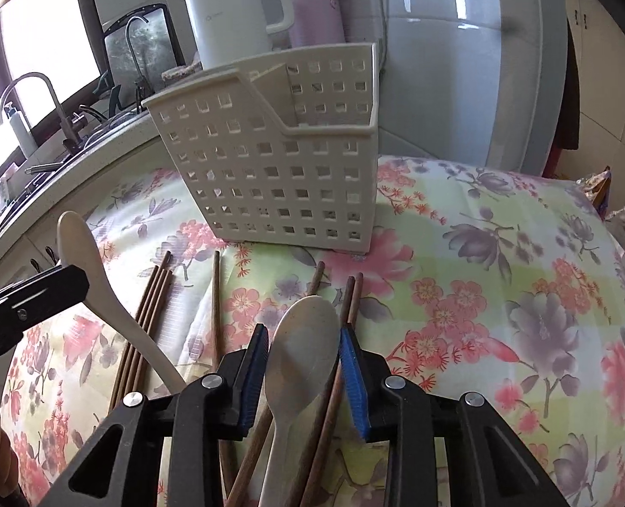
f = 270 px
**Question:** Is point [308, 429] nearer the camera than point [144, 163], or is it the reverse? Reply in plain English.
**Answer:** In the comparison between point [308, 429] and point [144, 163], the closer to the camera is point [308, 429].

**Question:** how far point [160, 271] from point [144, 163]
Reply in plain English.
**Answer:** Point [160, 271] and point [144, 163] sit about 32.3 cm from each other.

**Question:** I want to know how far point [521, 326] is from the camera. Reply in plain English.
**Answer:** The camera depth at point [521, 326] is 14.5 cm.

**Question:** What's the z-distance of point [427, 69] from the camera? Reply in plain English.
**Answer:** Relative to the camera, point [427, 69] sits at a depth of 38.7 cm.

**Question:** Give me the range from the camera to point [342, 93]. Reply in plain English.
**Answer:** The estimated depth of point [342, 93] from the camera is 17.7 cm.

